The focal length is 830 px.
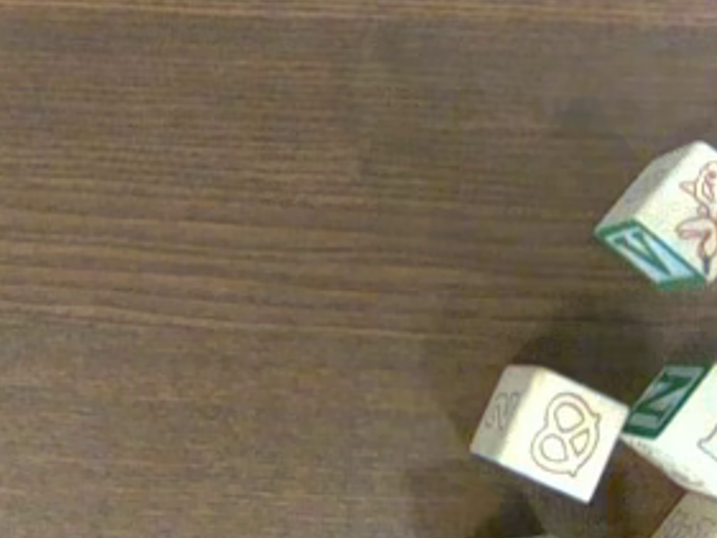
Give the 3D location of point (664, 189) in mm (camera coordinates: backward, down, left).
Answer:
(-262, -22, -87)

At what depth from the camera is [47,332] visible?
10.24 inches

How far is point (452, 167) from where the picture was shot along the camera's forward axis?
11.29 inches

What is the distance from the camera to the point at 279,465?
0.267 m

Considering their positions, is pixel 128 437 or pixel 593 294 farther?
pixel 593 294

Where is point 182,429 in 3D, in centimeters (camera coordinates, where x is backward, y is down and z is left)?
(-26.3, 5.3, 5.8)

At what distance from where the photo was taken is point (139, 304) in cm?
26.6

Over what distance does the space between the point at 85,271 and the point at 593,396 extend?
161 mm

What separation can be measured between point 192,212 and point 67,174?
0.143 ft

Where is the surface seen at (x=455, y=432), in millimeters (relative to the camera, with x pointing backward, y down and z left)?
(-277, 54, -31)

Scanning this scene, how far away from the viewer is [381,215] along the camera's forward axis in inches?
11.08

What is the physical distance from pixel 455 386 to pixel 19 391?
0.144 m

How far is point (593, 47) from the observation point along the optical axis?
0.299 metres

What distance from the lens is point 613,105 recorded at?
0.297 meters

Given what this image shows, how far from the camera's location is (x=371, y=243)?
28.0 centimetres

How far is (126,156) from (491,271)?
12.6 cm

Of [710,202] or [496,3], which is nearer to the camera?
[710,202]

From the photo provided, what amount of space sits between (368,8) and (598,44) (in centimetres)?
7.7

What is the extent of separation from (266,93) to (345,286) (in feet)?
0.228

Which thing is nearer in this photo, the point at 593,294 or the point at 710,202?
the point at 710,202

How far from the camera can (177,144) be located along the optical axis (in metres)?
0.274
